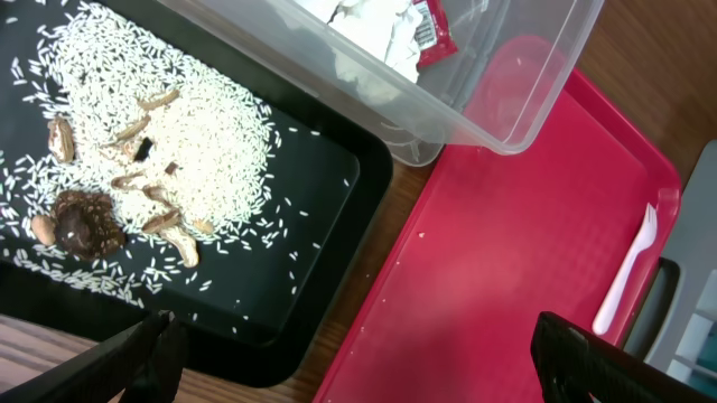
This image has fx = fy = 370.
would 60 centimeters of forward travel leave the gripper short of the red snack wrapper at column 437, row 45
Nope
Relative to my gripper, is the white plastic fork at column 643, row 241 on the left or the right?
Right
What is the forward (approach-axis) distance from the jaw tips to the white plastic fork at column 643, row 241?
Approx. 271 millimeters
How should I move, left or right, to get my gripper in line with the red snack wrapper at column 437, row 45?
Right
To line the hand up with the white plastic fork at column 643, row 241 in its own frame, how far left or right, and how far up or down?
Right by 315 millimeters / down by 142 millimeters
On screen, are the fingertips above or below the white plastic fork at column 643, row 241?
Below
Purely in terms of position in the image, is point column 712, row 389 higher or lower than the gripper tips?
Lower
